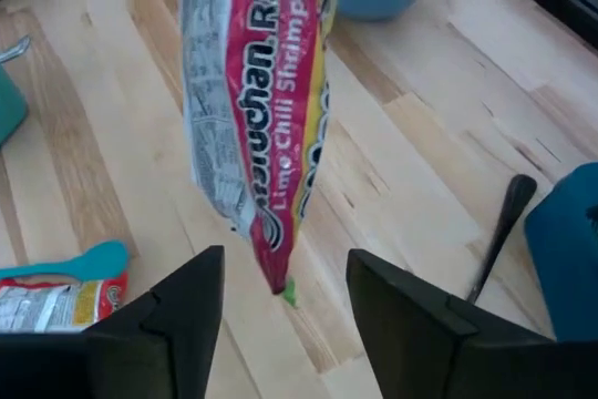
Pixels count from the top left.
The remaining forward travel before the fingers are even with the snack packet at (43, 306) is 0.12 meters.
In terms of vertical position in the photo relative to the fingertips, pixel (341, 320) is further down.
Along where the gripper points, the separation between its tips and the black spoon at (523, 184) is 0.20 meters.
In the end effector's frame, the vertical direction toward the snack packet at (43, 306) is down.
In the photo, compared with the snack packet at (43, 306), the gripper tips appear higher.
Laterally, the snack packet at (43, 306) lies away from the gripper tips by 0.16 meters to the left.
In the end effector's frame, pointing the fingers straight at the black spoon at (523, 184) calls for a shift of 0.22 meters to the right and 0.04 meters down.
